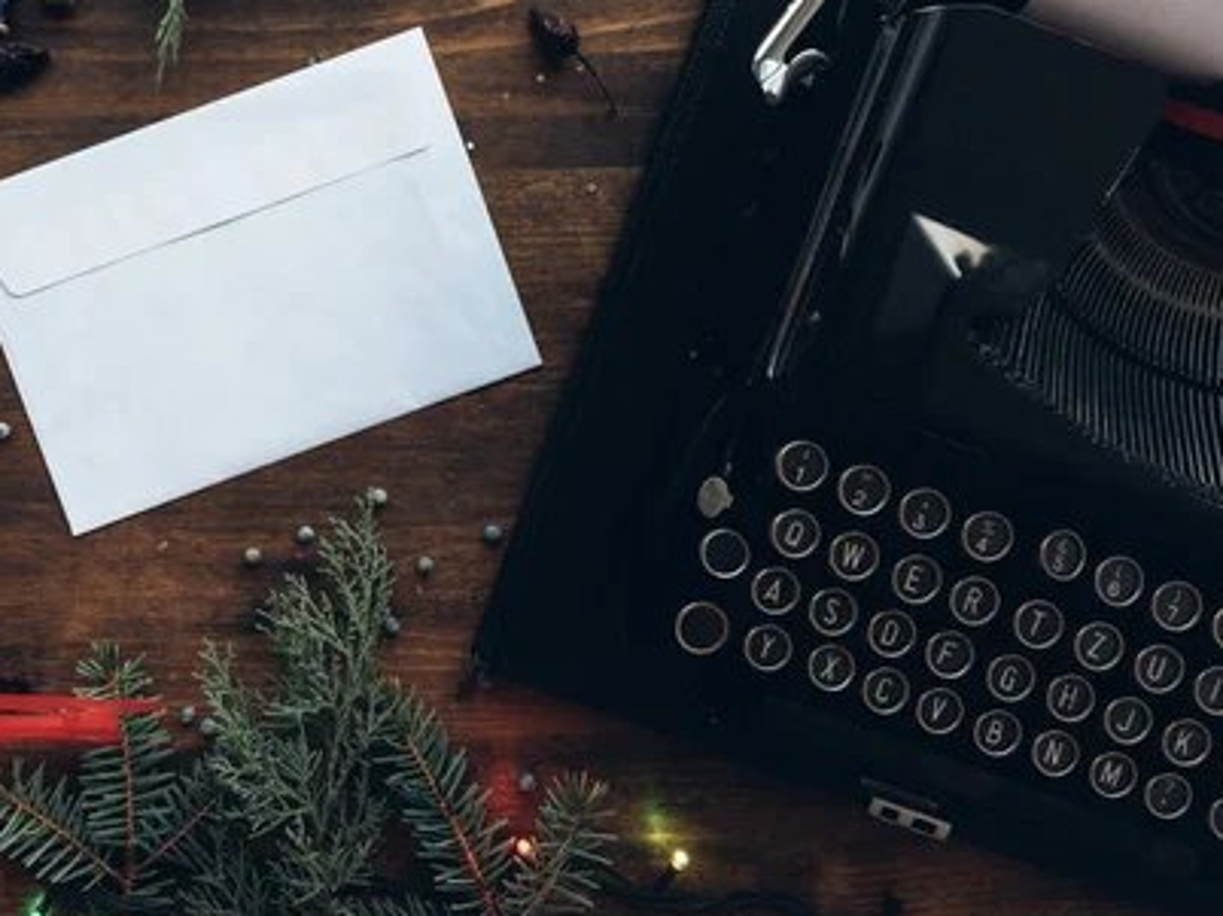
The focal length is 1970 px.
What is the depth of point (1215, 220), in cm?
55.8
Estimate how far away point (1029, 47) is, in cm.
51.8
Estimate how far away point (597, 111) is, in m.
0.65
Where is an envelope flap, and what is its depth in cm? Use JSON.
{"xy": [202, 165], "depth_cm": 64.6}
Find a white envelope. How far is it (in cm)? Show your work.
Pixel: (244, 281)
Endpoints: (13, 366), (482, 196)
Apparent size = √((482 - 13)² + (366 - 196)²) = 499 px
Real size ≈ 16.4 cm
Depth = focal length × real size / apparent size = 1970 × 16.4 / 499 = 64.7 cm
